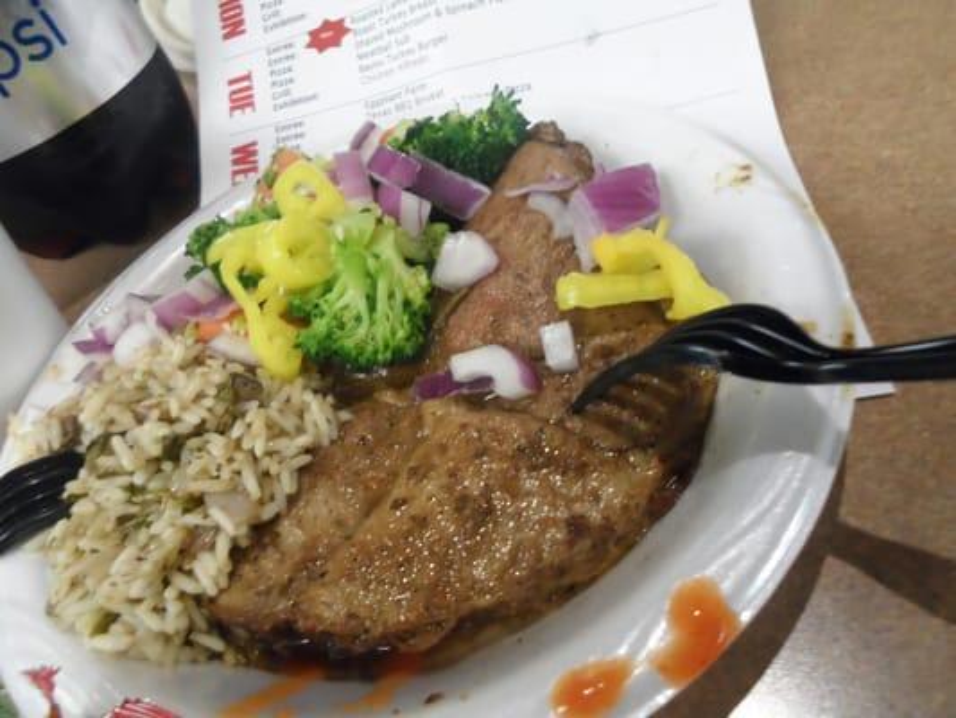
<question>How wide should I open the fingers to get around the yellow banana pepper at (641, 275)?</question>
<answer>around 18 millimetres</answer>
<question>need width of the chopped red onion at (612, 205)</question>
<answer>around 16 millimetres</answer>
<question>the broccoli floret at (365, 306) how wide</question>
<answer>around 37 millimetres</answer>
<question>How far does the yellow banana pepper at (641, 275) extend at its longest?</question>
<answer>around 41 millimetres</answer>
